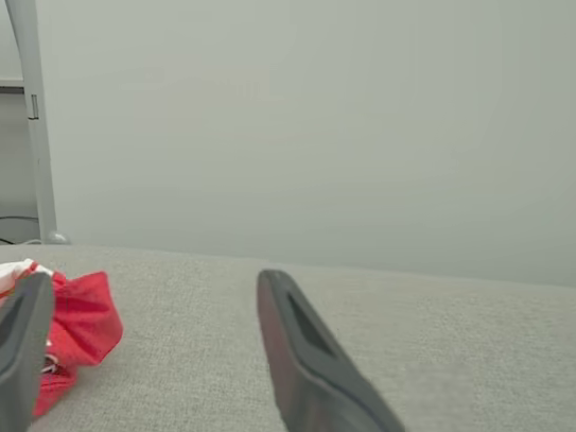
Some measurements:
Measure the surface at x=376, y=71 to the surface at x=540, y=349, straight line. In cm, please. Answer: 35.9cm
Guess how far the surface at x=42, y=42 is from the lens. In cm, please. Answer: 62.9cm
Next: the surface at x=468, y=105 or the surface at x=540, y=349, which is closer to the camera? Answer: the surface at x=540, y=349
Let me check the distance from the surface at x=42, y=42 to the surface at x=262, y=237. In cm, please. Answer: 39.0cm
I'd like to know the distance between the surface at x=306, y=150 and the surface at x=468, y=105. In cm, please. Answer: 17.8cm
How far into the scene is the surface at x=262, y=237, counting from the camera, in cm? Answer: 73.2cm
